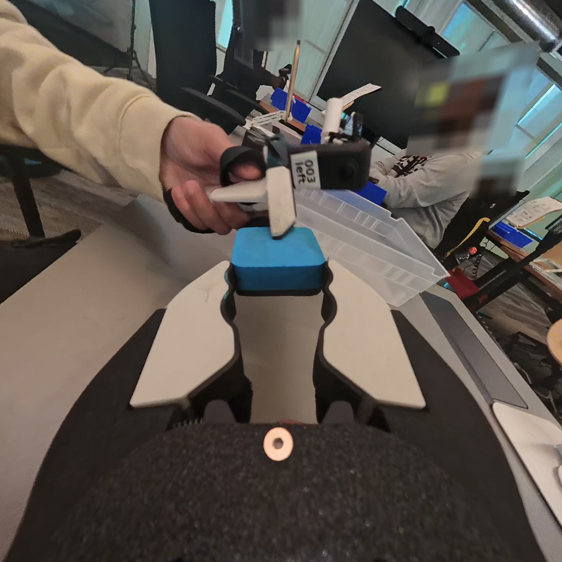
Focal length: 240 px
Which has the larger depth value, the table located at (91, 273) or the blue block located at (275, 258)?
The table, I'd say.
Check whether the distance from the camera to the surface at (524, 330) exceeds 2000 mm. True or false?
true
Tell me if the surface at (273, 251) is farther away than the surface at (34, 546). True or false?
true
which of the surface at (491, 8) and the surface at (29, 400) does the camera see from farther away
That's the surface at (491, 8).
Estimate the real-world distance between the table located at (91, 273) and the blue block located at (275, 258).
Straight line: 209 mm.
